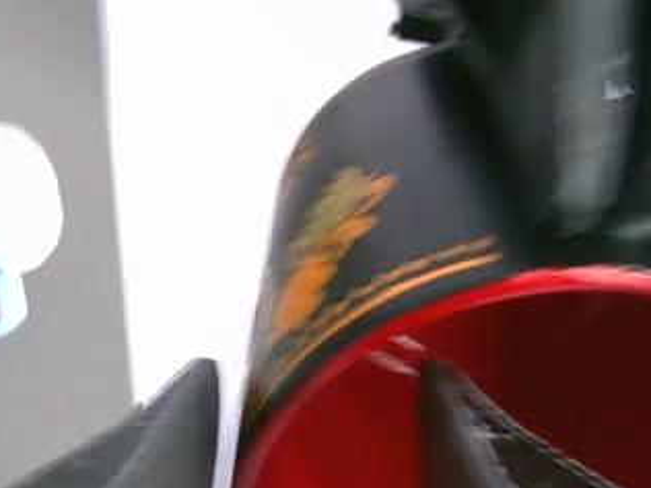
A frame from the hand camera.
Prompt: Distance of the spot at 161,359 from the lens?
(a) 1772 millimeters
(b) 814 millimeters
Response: b

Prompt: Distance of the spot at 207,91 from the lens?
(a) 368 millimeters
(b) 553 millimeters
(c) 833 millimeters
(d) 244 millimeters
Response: c

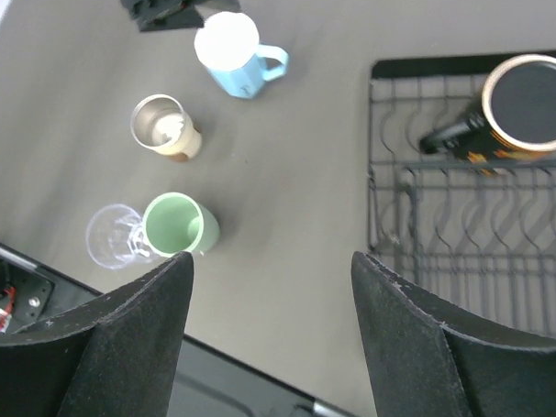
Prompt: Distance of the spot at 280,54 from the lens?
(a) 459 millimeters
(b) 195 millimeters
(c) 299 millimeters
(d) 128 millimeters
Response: a

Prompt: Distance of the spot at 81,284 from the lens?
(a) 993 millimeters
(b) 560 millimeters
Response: b

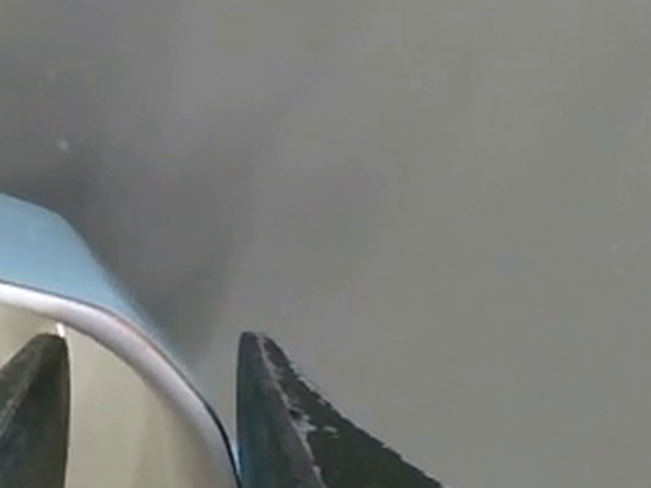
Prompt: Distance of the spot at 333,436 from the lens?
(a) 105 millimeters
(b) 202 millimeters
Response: a

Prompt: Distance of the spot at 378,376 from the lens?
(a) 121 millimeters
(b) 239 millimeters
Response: b

